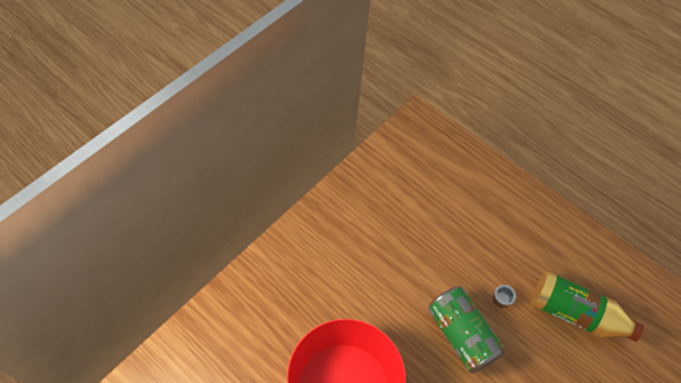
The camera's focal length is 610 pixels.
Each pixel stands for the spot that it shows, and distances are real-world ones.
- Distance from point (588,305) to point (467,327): 0.200m
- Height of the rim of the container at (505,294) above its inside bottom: 0.020m
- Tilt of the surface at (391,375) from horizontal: 80°
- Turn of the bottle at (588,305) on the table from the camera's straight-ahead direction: 68°
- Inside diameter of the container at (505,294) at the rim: 0.028m
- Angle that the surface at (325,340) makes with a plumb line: 9°
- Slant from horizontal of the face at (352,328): 84°
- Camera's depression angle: 60°
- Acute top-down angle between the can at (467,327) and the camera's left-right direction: 61°
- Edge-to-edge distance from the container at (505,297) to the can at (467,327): 0.045m
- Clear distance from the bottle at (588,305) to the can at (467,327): 0.088m
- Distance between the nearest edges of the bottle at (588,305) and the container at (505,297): 0.028m
